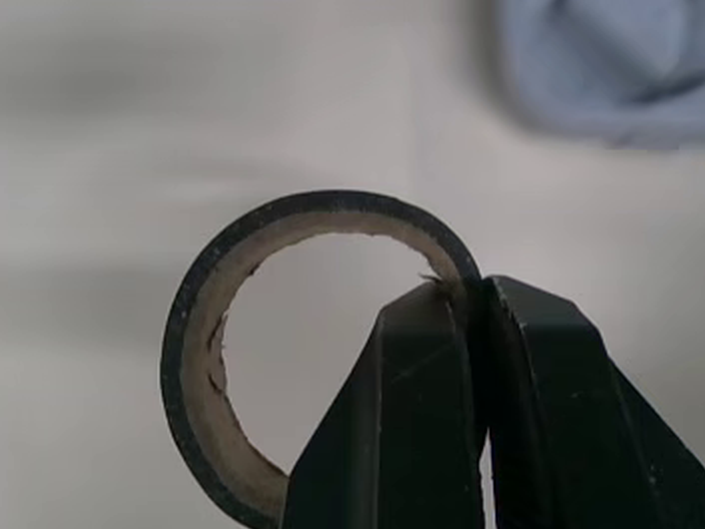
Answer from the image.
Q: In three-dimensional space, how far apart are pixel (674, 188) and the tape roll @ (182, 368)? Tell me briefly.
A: A string stretched from pixel (674, 188) to the tape roll @ (182, 368) would measure 12.3 centimeters.
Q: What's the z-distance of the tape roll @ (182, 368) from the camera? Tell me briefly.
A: Relative to the camera, the tape roll @ (182, 368) sits at a depth of 9.0 centimeters.
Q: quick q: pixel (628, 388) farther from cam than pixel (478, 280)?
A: No
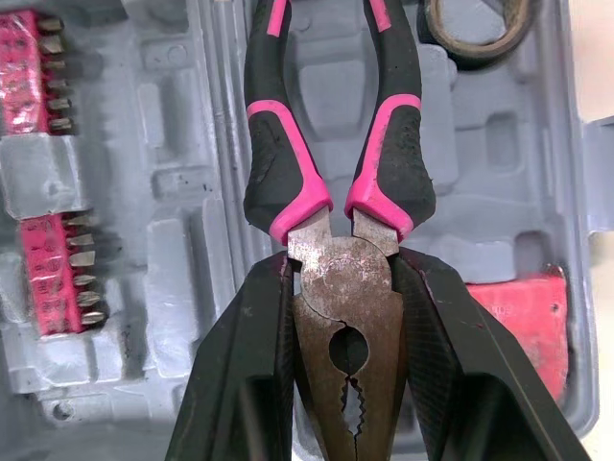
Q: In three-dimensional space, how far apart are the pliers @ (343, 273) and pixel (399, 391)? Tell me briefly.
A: A string stretched from the pliers @ (343, 273) to pixel (399, 391) would measure 2.8 centimeters.
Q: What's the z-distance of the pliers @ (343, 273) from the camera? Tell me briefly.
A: Relative to the camera, the pliers @ (343, 273) sits at a depth of 8.6 centimeters.
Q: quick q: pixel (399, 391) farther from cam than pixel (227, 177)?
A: No
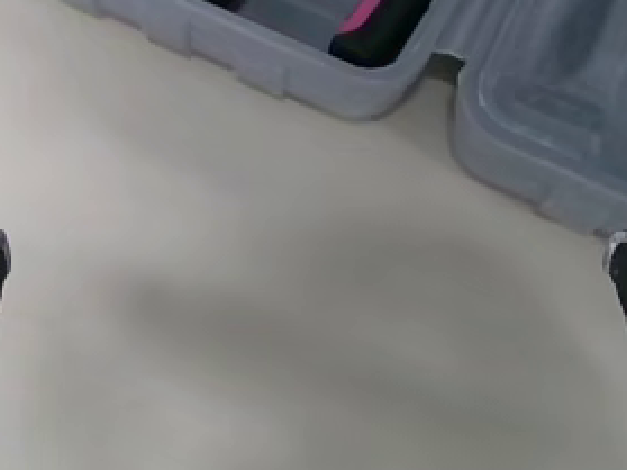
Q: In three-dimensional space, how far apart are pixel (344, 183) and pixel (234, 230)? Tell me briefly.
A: A string stretched from pixel (344, 183) to pixel (234, 230) would measure 2.8 centimeters.
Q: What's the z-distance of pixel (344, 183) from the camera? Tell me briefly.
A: Relative to the camera, pixel (344, 183) sits at a depth of 20.6 centimeters.
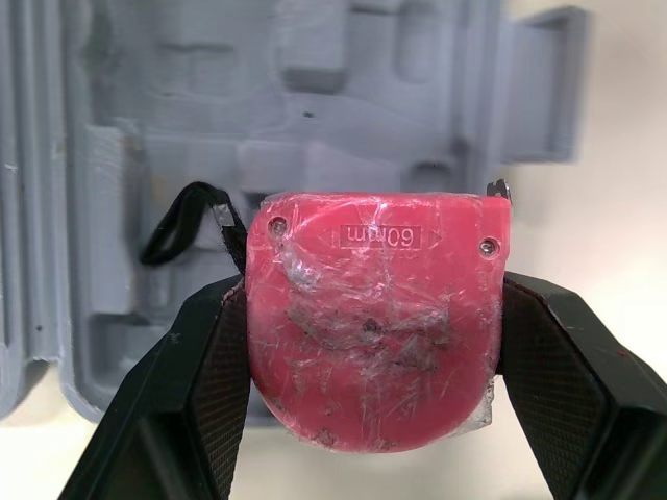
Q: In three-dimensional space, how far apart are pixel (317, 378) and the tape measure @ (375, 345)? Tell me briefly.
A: A string stretched from pixel (317, 378) to the tape measure @ (375, 345) would measure 1.4 centimeters.
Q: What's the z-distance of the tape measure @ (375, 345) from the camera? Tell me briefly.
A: Relative to the camera, the tape measure @ (375, 345) sits at a depth of 8.4 centimeters.
